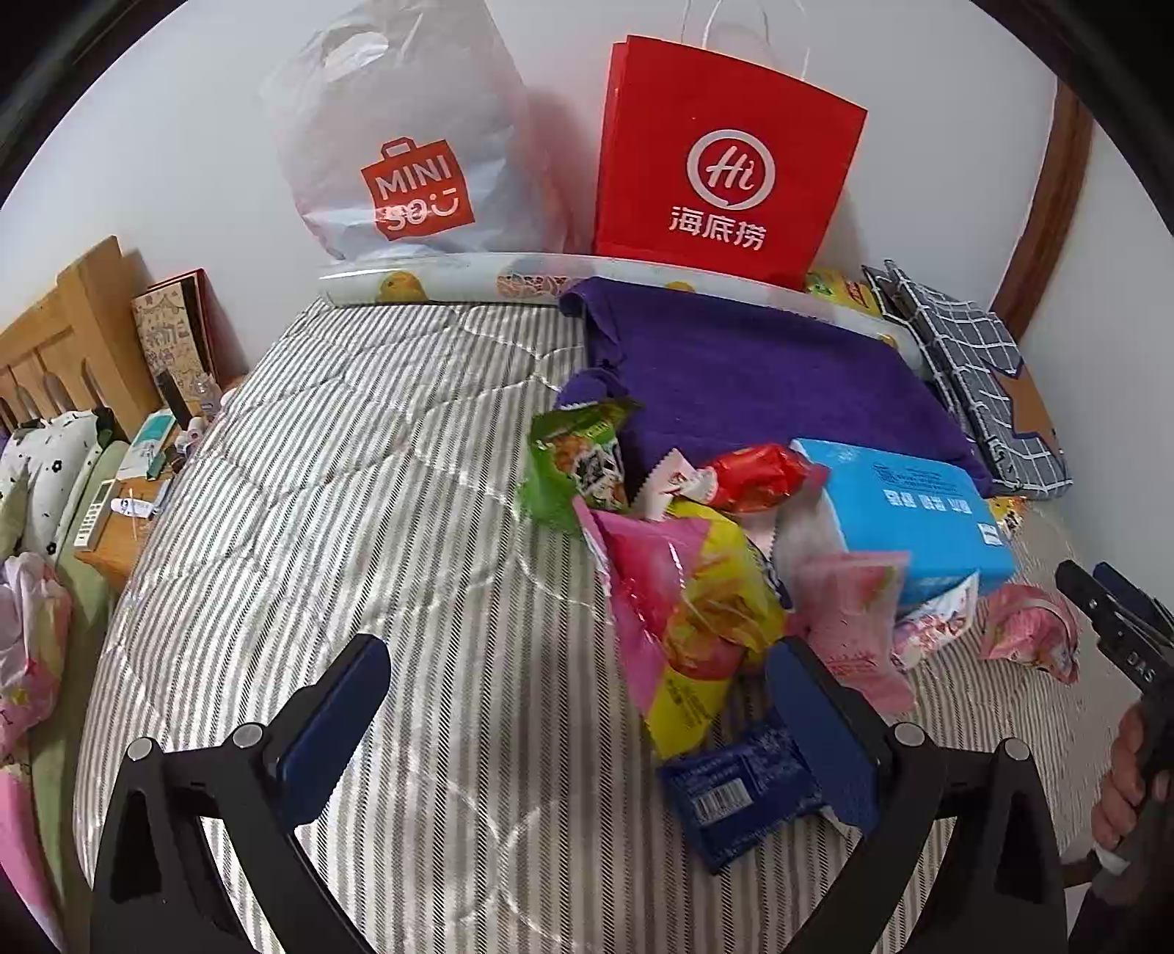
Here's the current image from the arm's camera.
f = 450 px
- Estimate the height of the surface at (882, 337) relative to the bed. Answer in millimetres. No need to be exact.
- 42 millimetres
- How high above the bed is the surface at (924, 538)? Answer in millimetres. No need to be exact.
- 58 millimetres
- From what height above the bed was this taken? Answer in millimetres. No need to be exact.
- 184 millimetres
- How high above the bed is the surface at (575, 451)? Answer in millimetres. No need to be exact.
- 66 millimetres
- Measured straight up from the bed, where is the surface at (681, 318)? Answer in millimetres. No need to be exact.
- 18 millimetres
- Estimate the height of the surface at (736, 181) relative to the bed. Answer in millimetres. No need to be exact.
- 144 millimetres
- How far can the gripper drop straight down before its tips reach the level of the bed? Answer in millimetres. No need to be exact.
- 62 millimetres
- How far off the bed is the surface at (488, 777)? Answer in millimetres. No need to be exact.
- 0 millimetres
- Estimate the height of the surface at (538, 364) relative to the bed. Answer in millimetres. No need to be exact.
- 0 millimetres
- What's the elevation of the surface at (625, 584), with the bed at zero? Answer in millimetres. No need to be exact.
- 45 millimetres
